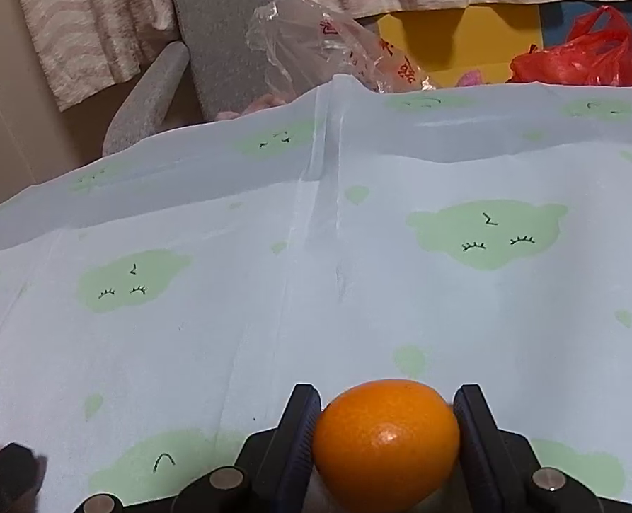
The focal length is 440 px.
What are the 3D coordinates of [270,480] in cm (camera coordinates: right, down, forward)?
(-1.0, 4.4, 7.9)

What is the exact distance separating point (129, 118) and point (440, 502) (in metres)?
0.520

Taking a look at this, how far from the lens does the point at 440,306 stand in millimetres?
158

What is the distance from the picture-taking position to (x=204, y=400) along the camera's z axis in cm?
15.1

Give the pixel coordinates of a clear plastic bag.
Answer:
(325, 48)

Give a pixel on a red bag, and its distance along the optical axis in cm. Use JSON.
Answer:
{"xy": [579, 58], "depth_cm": 52.2}

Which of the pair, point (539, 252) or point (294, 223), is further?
point (294, 223)

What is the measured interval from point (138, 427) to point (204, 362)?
38 mm

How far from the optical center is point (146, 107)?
49.7cm

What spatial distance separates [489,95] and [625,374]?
0.772ft

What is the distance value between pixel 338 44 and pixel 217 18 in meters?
0.446

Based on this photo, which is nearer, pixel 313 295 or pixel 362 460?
pixel 362 460

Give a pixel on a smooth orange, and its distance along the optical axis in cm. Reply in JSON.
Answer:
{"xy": [388, 447], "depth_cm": 9.2}

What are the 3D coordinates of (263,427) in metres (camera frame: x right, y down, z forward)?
(-0.019, 0.057, 0.138)

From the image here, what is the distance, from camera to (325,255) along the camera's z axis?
7.62 inches

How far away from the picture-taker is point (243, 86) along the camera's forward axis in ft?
2.709

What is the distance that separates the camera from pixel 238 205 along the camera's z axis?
241mm

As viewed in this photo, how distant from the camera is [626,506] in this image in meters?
0.058

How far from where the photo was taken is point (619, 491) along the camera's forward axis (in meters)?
0.089

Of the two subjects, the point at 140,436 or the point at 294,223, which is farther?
the point at 294,223
